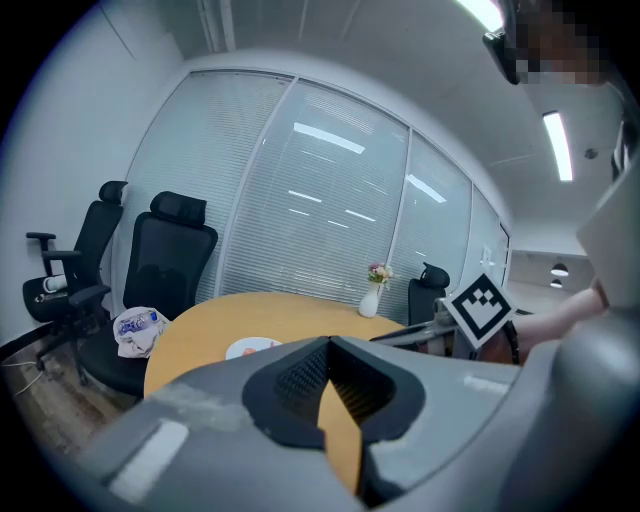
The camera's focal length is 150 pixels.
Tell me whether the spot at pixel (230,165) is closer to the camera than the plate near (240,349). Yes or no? no
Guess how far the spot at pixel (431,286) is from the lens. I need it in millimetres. 961 mm
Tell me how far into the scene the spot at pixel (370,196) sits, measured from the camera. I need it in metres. 0.979 m
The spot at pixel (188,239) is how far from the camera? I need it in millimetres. 651 mm
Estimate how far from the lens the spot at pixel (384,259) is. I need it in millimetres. 1037 mm
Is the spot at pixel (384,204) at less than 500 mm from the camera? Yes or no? no
